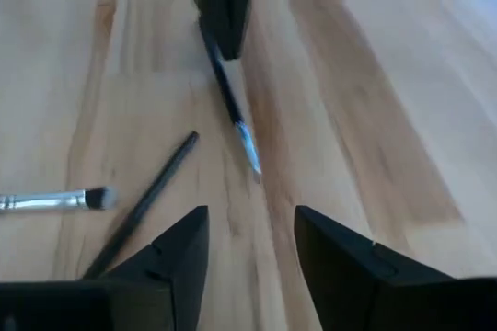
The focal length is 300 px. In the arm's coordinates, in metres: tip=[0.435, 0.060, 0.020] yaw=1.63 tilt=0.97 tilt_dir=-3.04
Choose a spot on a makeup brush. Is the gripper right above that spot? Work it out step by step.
Makeup brush: pixel (97, 198)
Going straight down, the gripper lands at: (255, 242)
Gap right in the picture ≈ -0.072 m
Gap up in the picture ≈ 0.019 m
Picture right, in the arm's axes = (cos(yaw), sin(yaw)) = (cos(1.63), sin(1.63)) = (-0.059, 0.998)
Picture up, in the arm's axes = (-sin(yaw), cos(yaw)) = (-0.998, -0.059)
Move = gap right × picture right + gap up × picture up = -0.072 × (-0.059, 0.998) + 0.019 × (-0.998, -0.059) = (-0.015, -0.073) m
New position = tip + move = (0.435, 0.060) + (-0.015, -0.073) = (0.420, -0.013) m
Distance to move = √((-0.015)² + (-0.073)²) = 0.075 m
Lined up (within 0.02 m)? 0.075 ≥ 0.02, so no
